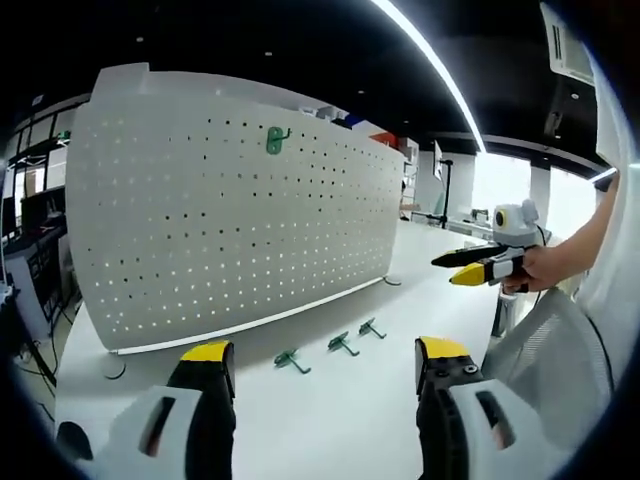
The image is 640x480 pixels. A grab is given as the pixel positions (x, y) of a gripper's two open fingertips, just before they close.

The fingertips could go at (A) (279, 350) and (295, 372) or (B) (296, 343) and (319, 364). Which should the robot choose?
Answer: A

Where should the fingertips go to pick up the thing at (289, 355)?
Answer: [[278, 346], [300, 377]]

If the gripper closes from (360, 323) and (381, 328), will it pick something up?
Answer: Yes

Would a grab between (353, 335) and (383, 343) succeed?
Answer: No

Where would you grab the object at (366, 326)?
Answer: [[357, 325], [385, 331]]

